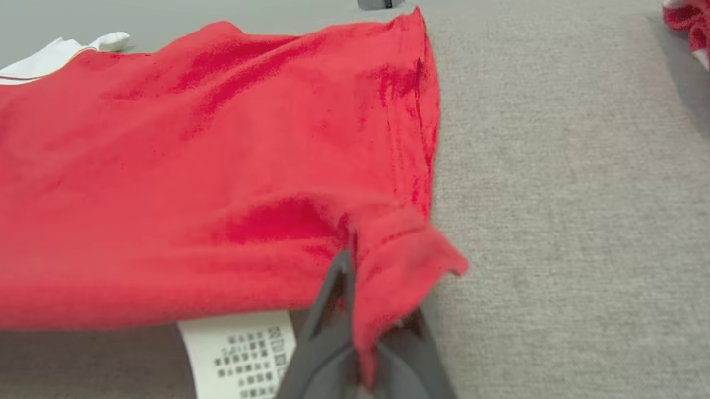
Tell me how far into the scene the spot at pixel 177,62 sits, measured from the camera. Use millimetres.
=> roughly 314 mm
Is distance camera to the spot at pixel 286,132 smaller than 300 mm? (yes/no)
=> yes
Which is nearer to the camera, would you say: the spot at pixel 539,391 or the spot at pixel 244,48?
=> the spot at pixel 539,391
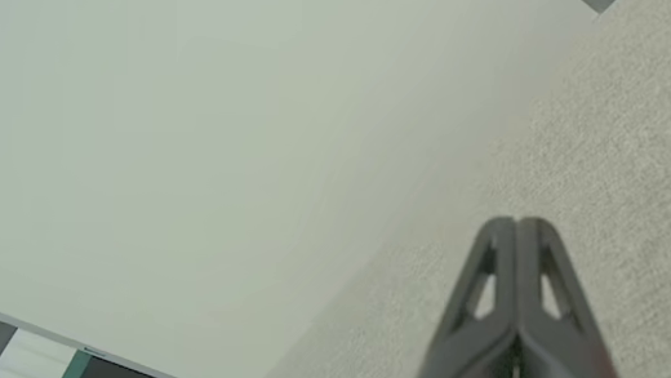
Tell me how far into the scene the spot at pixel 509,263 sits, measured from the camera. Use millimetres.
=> roughly 84 mm
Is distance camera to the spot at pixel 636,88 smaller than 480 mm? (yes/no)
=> yes
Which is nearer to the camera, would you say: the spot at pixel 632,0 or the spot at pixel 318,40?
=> the spot at pixel 632,0
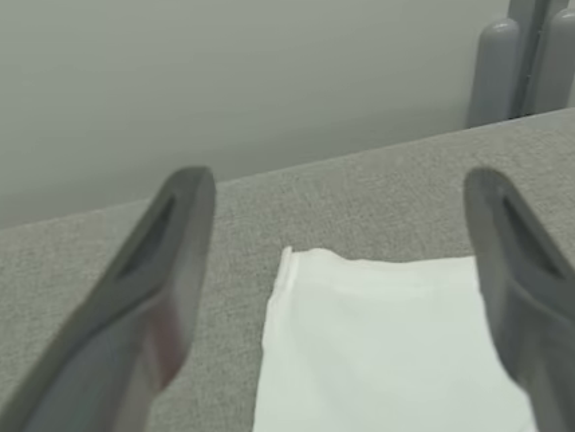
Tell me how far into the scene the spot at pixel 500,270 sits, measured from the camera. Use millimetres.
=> roughly 84 mm
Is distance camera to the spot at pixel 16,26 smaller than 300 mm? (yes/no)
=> no
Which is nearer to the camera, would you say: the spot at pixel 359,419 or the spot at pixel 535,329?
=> the spot at pixel 535,329
